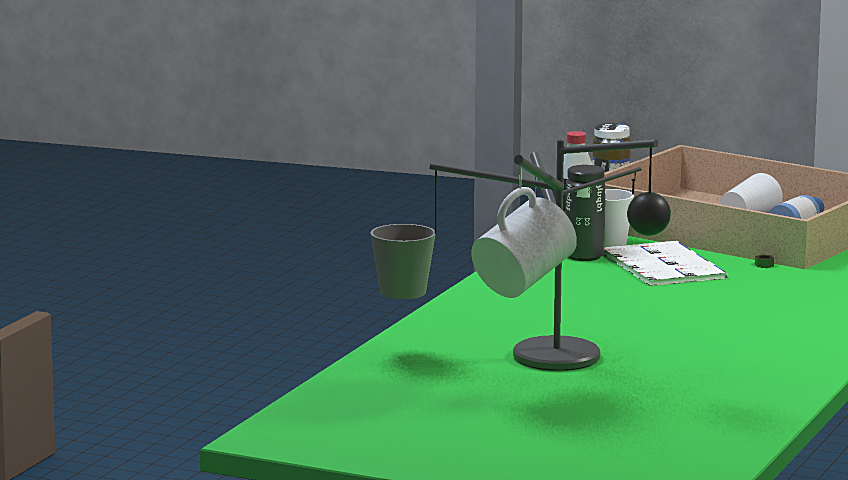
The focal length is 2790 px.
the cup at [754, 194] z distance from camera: 4.39 m
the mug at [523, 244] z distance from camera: 3.56 m
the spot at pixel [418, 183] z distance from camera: 7.33 m
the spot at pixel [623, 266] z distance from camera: 4.19 m
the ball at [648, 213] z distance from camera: 3.58 m
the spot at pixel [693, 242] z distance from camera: 4.29 m
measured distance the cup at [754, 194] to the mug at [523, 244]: 0.92 m
